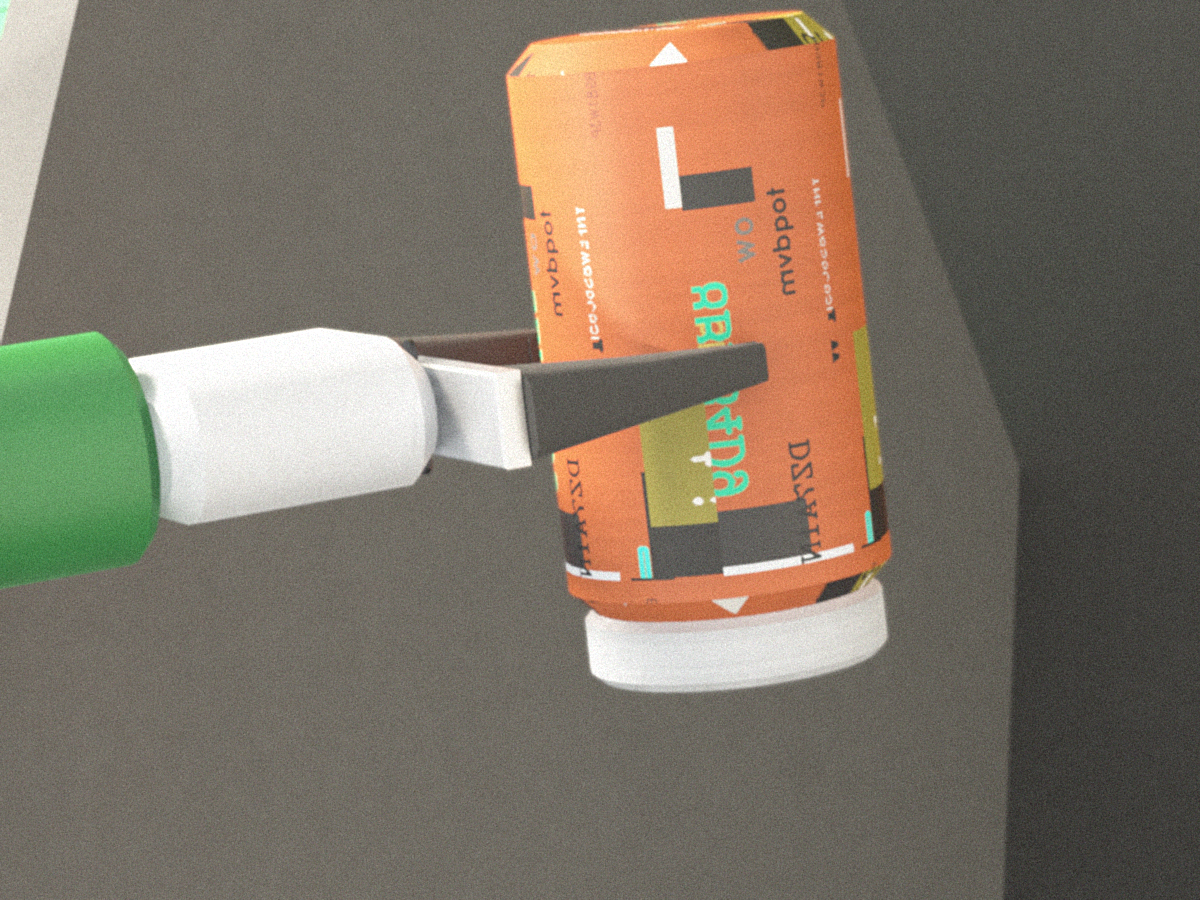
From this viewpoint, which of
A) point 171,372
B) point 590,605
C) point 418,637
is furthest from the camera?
point 418,637

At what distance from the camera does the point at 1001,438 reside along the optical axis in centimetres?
211.0

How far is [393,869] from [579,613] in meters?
0.214

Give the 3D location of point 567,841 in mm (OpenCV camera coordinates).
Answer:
(-11, 128, 1367)

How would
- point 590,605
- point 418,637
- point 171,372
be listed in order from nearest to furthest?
point 171,372 < point 590,605 < point 418,637

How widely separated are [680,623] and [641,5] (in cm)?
71.9

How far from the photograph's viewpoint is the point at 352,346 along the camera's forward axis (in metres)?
0.840

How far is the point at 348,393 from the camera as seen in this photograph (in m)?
0.828

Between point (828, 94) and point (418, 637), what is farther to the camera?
point (418, 637)

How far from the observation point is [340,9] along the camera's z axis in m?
1.250

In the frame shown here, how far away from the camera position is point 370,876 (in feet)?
3.912

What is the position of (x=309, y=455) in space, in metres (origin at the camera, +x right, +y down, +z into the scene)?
(-0.057, 0.001, 0.825)

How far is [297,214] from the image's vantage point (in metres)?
1.197

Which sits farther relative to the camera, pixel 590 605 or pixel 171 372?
pixel 590 605

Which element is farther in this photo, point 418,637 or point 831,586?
point 418,637

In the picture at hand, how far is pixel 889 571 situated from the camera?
1.844 m

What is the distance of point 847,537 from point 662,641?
4.4 cm

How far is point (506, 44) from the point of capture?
140.2 cm

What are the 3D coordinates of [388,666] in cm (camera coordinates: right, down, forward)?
(-6.2, 6.3, 122.6)

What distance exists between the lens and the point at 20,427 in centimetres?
81.2

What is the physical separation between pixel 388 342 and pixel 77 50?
250mm

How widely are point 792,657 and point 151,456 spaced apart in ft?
0.475
